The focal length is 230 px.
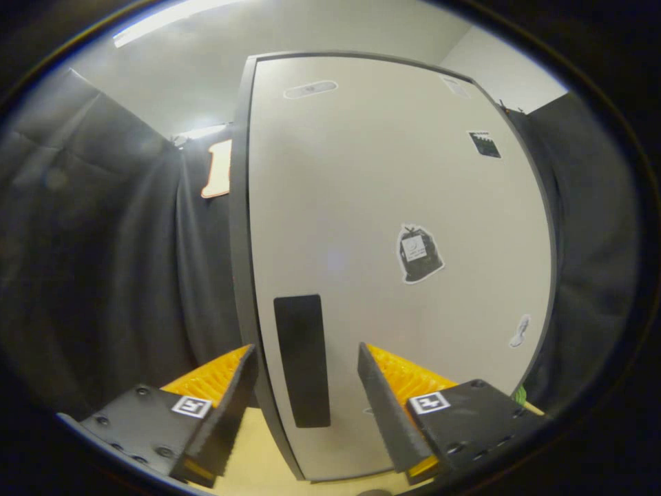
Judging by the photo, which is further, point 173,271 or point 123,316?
point 173,271

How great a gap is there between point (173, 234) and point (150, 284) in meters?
0.228

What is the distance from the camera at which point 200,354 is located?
0.600 metres

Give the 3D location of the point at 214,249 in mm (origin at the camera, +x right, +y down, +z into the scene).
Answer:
(-371, 1, 657)

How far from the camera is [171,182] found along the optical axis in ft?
2.279

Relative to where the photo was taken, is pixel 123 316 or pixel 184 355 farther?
pixel 184 355

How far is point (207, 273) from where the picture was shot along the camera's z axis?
0.642 meters

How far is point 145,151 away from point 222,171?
35.8 centimetres

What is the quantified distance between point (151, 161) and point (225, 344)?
0.819m

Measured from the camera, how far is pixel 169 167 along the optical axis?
2.239 ft

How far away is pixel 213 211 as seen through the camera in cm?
68.4

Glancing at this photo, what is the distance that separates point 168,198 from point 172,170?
5.96 inches

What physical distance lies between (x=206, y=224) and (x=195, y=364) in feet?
1.889

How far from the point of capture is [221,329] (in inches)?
24.17

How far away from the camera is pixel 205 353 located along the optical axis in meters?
0.601

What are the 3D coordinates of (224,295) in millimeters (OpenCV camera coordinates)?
(-327, 166, 629)

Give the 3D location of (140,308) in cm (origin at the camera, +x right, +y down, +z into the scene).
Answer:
(-57.9, 20.8, 48.7)

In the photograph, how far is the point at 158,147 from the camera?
61.9 centimetres

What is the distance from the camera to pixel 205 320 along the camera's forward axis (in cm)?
61.9
